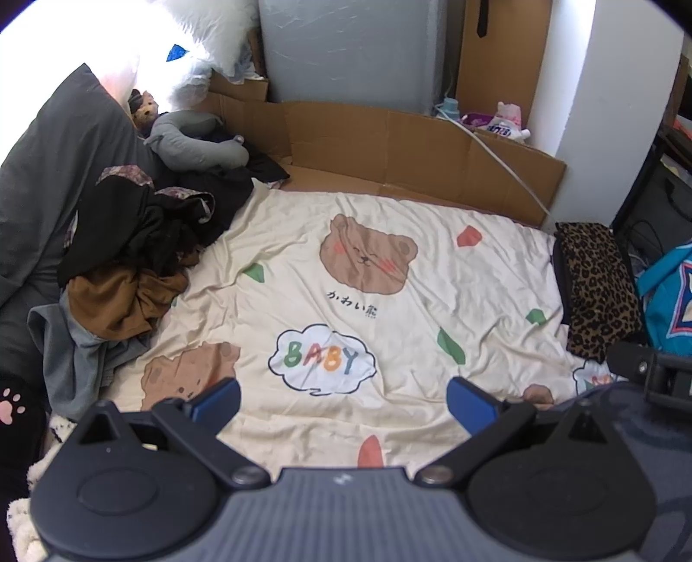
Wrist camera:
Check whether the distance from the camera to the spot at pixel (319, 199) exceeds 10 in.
Yes.
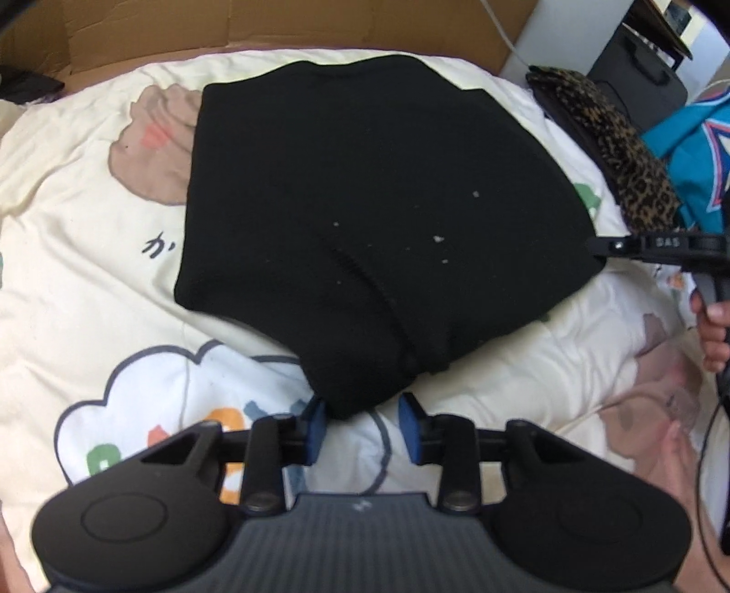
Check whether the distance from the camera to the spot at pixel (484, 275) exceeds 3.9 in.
Yes.
